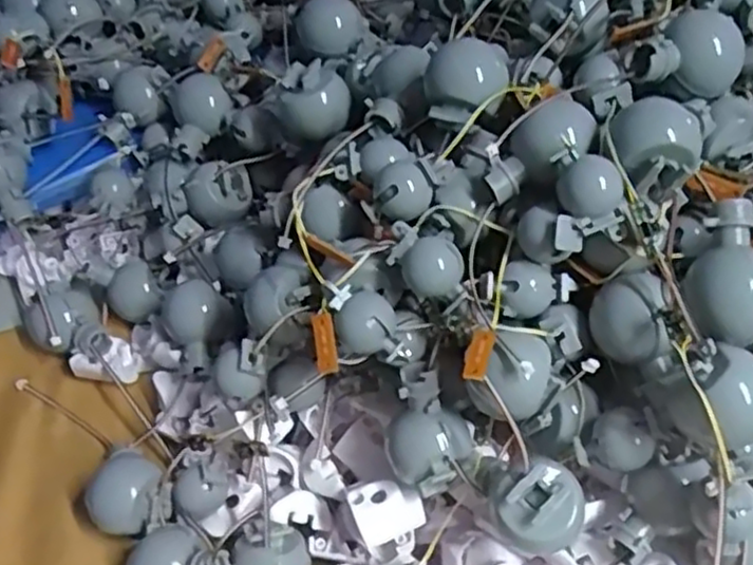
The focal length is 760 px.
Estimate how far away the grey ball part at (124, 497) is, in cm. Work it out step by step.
Endpoints: (142, 452), (102, 532)
Real size ≈ 4.3 cm
Size in pixels = sqrt((142 - 102)^2 + (532 - 452)^2) = 89 px
Distance = focal length * real size / size in pixels = 760 * 4.3 / 89 = 36.7 cm
